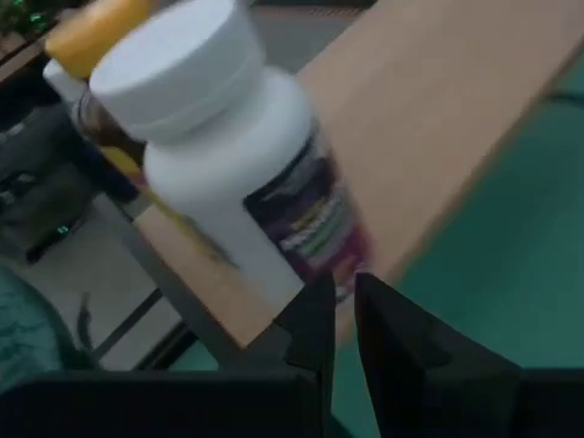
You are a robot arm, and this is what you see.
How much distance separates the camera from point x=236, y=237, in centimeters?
14.1 centimeters

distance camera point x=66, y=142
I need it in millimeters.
2360 millimeters

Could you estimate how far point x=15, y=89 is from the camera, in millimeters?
2522 millimeters

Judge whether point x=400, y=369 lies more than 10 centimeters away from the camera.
No

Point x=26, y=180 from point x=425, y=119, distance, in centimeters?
306.8 centimeters

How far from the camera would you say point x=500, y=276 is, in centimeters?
31.1 centimeters

